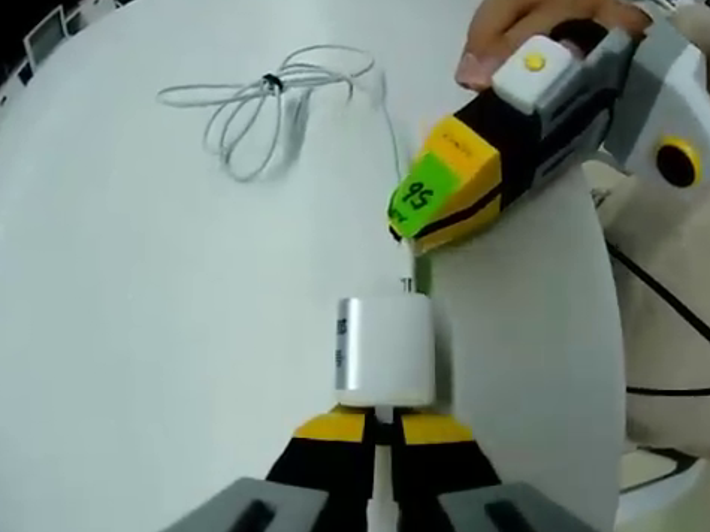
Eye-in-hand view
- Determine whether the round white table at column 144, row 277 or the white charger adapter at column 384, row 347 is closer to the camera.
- the white charger adapter
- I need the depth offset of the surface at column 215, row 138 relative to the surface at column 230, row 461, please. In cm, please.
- 6.8 cm
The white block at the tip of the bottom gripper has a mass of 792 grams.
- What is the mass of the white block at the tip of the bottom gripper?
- The white block has a mass of 792 grams.
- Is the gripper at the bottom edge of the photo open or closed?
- The gripper is closed, with its jaws together or nearly so.
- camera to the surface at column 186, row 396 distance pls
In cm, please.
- 13.3 cm
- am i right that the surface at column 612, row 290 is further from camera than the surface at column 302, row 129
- no
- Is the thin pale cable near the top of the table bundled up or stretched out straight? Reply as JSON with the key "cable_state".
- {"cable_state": "bundled up"}
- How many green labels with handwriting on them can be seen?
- There is one green label with handwriting on it.
